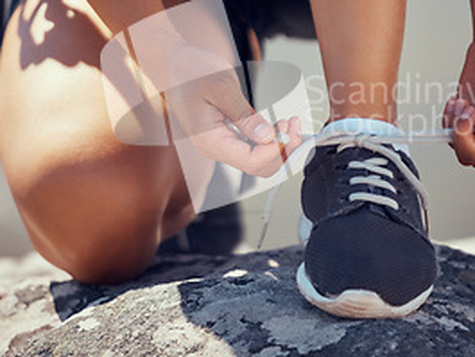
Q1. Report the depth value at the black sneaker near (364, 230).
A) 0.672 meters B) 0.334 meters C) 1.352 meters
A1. A

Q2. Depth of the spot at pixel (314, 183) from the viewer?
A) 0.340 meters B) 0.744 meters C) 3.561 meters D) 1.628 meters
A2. B

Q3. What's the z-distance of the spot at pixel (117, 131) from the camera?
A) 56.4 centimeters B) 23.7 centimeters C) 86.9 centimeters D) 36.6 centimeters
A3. C

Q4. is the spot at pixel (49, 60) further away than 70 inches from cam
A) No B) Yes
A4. A

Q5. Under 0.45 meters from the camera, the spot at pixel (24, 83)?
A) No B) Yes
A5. A

